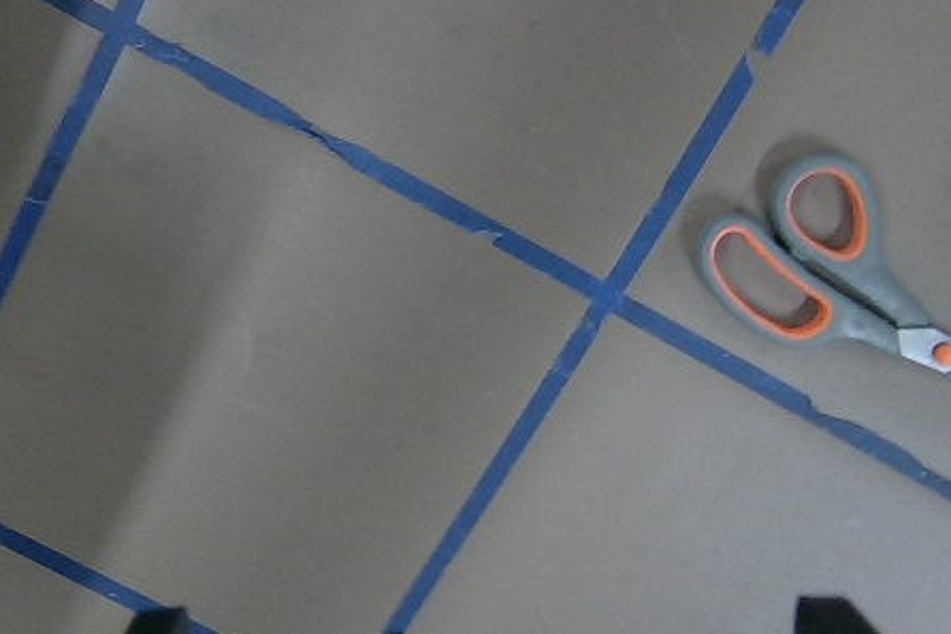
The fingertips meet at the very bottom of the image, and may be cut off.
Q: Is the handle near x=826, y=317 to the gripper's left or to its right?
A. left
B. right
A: B.
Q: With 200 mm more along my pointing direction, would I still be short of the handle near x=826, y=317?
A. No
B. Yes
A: B.
